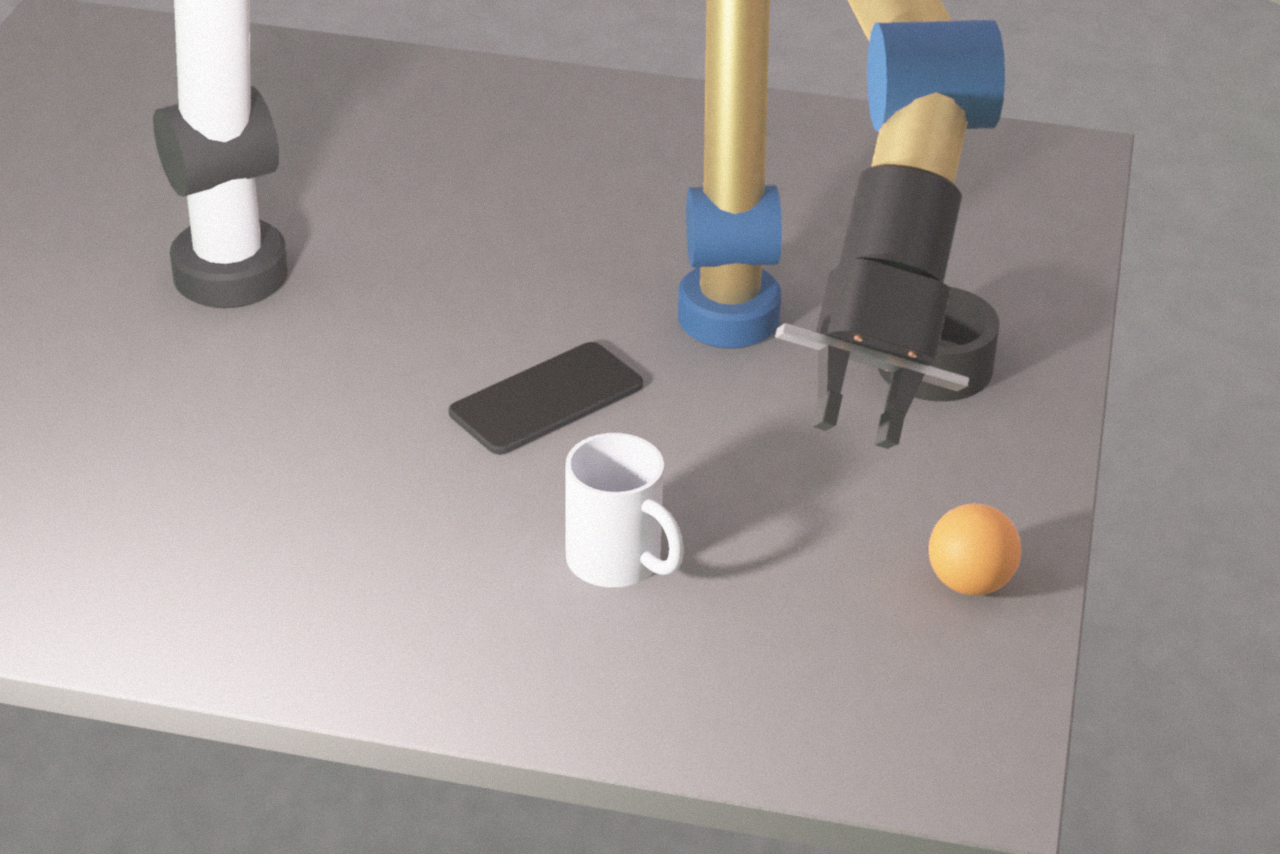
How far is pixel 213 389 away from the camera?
192.3 cm

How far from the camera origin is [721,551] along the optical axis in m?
1.78

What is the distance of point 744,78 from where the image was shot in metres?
1.86

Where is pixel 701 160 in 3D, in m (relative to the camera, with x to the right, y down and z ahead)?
(0.057, -0.247, 2.207)

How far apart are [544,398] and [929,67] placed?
590 millimetres

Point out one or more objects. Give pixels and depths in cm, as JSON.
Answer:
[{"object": "phone", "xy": [545, 397], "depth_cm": 190.9}]

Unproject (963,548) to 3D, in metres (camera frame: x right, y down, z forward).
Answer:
(0.232, 0.087, 1.705)

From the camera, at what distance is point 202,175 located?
1928mm

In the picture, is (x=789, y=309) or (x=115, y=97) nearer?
(x=789, y=309)

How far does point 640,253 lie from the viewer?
2.09 meters

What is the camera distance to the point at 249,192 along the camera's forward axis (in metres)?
1.98

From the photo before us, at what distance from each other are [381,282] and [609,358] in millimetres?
228

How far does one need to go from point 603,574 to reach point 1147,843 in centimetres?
127.5

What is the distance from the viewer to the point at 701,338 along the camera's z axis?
1976 mm

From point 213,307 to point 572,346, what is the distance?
308mm

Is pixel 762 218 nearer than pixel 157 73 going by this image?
Yes

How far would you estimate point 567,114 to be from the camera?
226.7 cm

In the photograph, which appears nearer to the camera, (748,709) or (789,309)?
(748,709)
